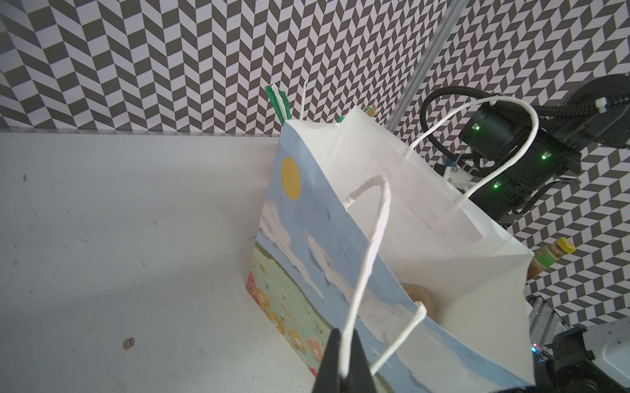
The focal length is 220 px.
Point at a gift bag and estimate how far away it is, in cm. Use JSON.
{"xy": [464, 351], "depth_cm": 12.9}
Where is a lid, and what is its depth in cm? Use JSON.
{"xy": [563, 242], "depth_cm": 46.0}
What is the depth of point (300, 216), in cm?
17.7
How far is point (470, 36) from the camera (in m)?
0.671
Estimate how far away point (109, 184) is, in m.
0.359
